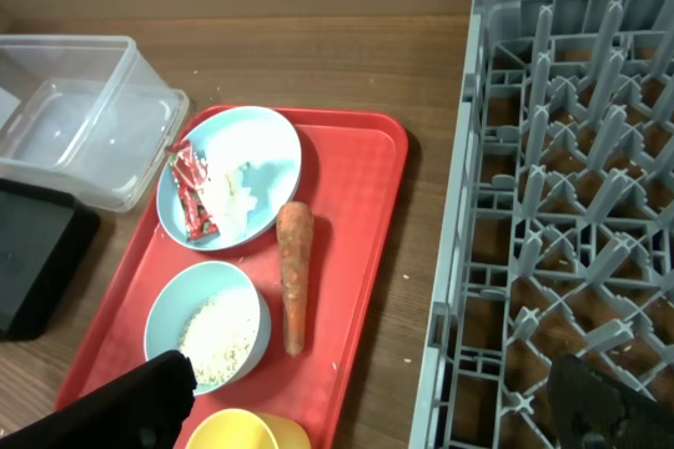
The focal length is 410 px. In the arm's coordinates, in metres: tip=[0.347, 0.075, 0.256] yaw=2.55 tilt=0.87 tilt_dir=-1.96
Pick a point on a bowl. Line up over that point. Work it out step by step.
Bowl: at (212, 276)
Going straight down, the gripper lands at: (432, 391)
Offset right in the picture ≈ -0.209 m
Offset up in the picture ≈ 0.105 m
Picture right, in the arm's axes = (cos(yaw), sin(yaw)) = (cos(2.55), sin(2.55)) = (-0.830, 0.558)
Picture up, in the arm's axes = (-sin(yaw), cos(yaw)) = (-0.558, -0.830)
Move = offset right · picture right + offset up · picture up = -0.209 · (-0.830, 0.558) + 0.105 · (-0.558, -0.830) = (0.115, -0.204) m
Goal = tip + move = (0.347, 0.075) + (0.115, -0.204) = (0.462, -0.129) m
Length of the move = √(0.115² + (-0.204)²) = 0.234 m
Lined up already (within 0.02 m)? 0.234 ≥ 0.02, so no
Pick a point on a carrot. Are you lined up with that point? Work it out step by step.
Carrot: at (295, 218)
Going straight down, the gripper lands at: (432, 391)
Offset right in the picture ≈ -0.128 m
Offset up in the picture ≈ 0.156 m
Picture right, in the arm's axes = (cos(yaw), sin(yaw)) = (cos(2.55), sin(2.55)) = (-0.830, 0.558)
Picture up, in the arm's axes = (-sin(yaw), cos(yaw)) = (-0.558, -0.830)
Move = offset right · picture right + offset up · picture up = -0.128 · (-0.830, 0.558) + 0.156 · (-0.558, -0.830) = (0.019, -0.201) m
Goal = tip + move = (0.347, 0.075) + (0.019, -0.201) = (0.366, -0.126) m
Length of the move = √(0.019² + (-0.201)²) = 0.202 m
Lined up (within 0.02 m)? 0.202 ≥ 0.02, so no
